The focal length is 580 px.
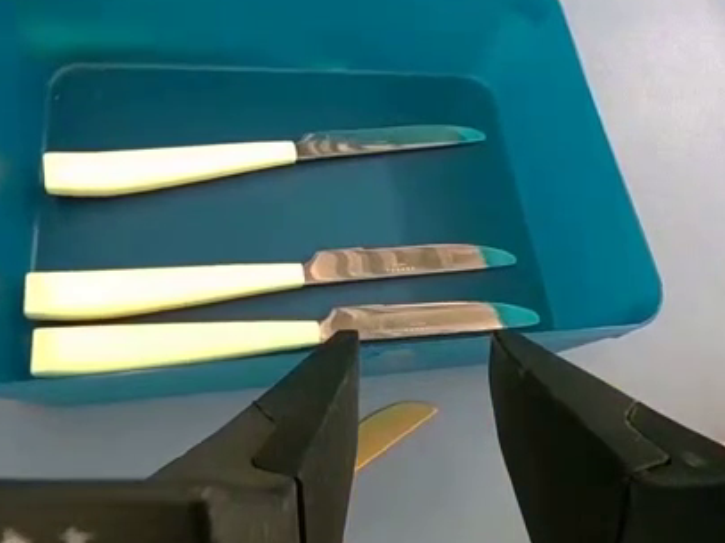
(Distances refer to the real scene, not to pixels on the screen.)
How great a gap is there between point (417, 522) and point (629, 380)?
0.128 metres

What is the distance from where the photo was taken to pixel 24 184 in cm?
24.9

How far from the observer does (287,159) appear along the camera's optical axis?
286 mm

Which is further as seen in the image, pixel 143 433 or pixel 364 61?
pixel 364 61

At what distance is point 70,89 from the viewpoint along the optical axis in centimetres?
28.5

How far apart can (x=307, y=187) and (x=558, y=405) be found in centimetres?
22.6

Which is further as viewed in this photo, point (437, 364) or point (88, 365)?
point (437, 364)

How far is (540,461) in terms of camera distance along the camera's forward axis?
8.4 centimetres

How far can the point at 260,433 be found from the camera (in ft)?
0.222

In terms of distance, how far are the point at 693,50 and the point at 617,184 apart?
224 mm

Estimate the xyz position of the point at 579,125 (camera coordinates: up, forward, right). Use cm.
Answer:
(6.9, 27.0, 10.3)

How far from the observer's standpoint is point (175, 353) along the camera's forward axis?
23.4cm

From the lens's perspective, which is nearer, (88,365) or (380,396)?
(88,365)

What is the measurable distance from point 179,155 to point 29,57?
0.078m

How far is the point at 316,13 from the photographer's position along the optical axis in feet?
0.932

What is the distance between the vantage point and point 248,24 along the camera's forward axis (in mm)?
285

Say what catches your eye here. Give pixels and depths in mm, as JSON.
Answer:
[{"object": "gold-tan handle", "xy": [391, 424], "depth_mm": 251}]

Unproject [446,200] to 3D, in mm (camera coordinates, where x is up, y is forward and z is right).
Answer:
(37, 301, 44)
